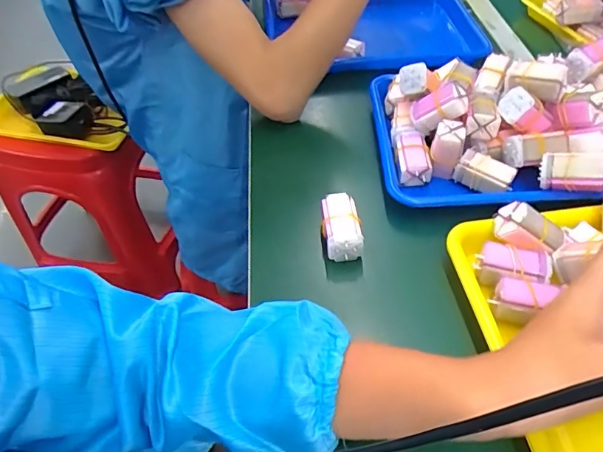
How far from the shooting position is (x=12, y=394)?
10.47 inches

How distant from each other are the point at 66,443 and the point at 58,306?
0.094 metres

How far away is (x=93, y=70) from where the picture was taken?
71.3cm

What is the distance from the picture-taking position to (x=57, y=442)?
1.031 ft

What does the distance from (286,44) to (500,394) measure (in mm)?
456

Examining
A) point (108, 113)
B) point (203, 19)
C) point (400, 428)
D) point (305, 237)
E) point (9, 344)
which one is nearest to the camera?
point (9, 344)

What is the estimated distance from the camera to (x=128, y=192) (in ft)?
3.575

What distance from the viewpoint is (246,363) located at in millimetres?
312

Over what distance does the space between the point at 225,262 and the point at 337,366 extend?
2.319ft

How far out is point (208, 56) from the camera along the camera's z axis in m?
0.609

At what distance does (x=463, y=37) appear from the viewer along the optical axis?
86.9cm

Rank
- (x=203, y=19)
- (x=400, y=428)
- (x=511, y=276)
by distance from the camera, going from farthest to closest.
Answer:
(x=203, y=19) → (x=511, y=276) → (x=400, y=428)

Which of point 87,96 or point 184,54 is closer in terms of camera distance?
point 184,54

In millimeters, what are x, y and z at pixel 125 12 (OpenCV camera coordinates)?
(-200, -244, 546)

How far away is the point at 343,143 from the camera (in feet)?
2.136

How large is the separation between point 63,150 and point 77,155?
0.114 feet

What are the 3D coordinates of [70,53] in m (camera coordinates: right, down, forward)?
(-0.343, -0.258, 0.721)

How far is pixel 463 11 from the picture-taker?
32.85 inches

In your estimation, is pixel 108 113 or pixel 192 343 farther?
pixel 108 113

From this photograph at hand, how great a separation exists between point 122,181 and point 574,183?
0.924 m

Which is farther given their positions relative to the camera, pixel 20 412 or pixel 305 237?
pixel 305 237

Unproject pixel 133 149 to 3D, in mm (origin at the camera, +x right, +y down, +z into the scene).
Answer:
(-361, -166, 1030)

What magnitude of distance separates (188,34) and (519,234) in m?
0.452
